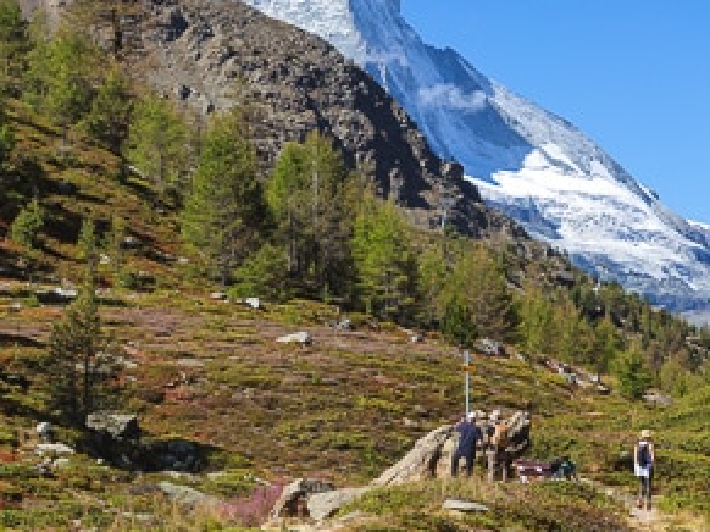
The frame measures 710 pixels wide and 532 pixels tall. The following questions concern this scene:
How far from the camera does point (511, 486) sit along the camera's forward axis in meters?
30.8

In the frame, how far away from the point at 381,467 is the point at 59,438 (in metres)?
14.4

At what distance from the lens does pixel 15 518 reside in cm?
3262

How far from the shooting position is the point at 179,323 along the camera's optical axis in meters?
75.4

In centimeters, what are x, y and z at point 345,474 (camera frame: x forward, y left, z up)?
(4687, 47, -915)

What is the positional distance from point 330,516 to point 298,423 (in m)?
26.2

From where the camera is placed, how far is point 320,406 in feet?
192

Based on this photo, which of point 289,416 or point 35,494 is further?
point 289,416

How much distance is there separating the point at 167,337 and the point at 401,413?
18151 millimetres

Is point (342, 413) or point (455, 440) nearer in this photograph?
point (455, 440)

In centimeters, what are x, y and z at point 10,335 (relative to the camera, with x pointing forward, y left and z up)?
(6132, 2018, -406)

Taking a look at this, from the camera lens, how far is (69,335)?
4797 cm

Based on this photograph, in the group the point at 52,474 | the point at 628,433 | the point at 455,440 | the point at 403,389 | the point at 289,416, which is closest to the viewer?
the point at 455,440

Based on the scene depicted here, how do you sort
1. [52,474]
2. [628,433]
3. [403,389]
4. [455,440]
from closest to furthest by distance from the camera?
[455,440], [52,474], [628,433], [403,389]

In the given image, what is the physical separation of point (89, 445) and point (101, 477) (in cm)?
540

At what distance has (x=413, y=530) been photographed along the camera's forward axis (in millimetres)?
25301

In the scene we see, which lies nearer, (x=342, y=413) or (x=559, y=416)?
(x=342, y=413)

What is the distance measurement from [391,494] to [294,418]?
26.9 meters

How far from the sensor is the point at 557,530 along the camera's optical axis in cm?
2751

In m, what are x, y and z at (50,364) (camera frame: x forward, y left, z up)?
(48.04, 13.98, -4.51)

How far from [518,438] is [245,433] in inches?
830

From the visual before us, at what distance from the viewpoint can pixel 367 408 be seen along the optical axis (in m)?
59.1

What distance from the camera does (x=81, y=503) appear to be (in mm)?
35043
